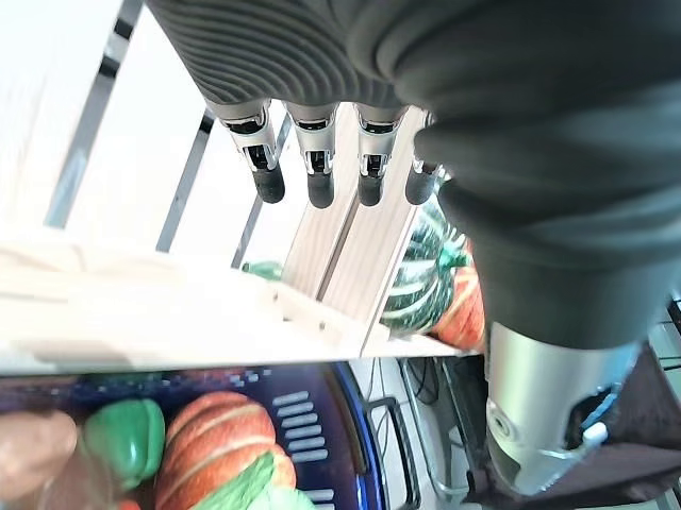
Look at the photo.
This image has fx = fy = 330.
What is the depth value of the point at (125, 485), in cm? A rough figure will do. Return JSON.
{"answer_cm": 31}

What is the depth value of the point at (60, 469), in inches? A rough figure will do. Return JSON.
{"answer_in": 12}

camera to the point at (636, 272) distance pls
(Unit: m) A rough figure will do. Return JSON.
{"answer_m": 0.05}

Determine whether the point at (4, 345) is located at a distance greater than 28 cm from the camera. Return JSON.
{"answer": false}

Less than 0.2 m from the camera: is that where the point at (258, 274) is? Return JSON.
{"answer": false}

